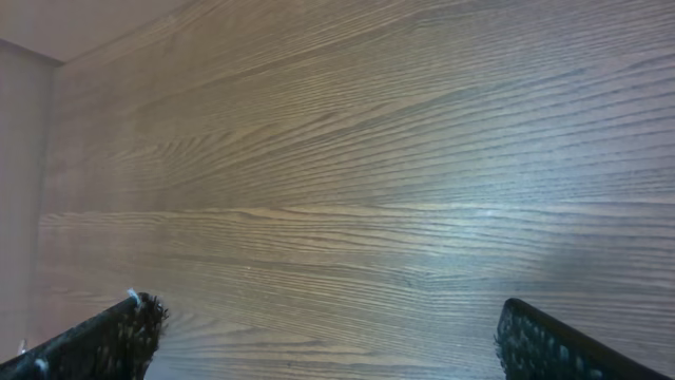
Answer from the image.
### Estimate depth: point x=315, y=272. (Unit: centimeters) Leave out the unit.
42.7

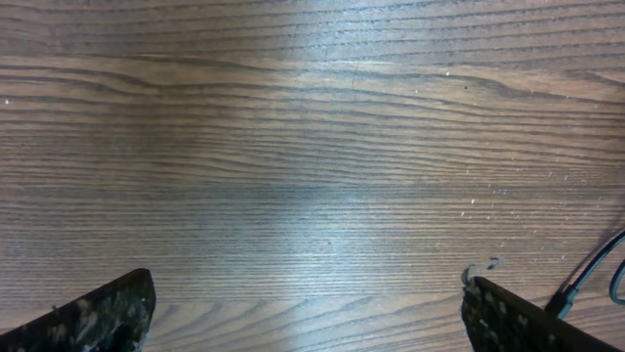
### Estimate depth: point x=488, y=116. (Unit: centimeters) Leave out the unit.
18.9

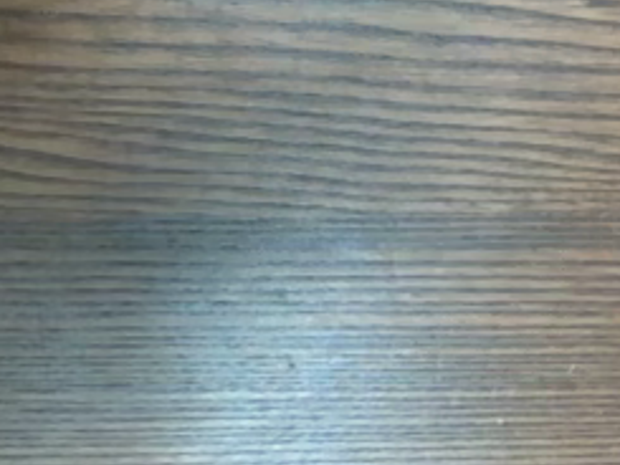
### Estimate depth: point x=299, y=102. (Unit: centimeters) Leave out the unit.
18.5

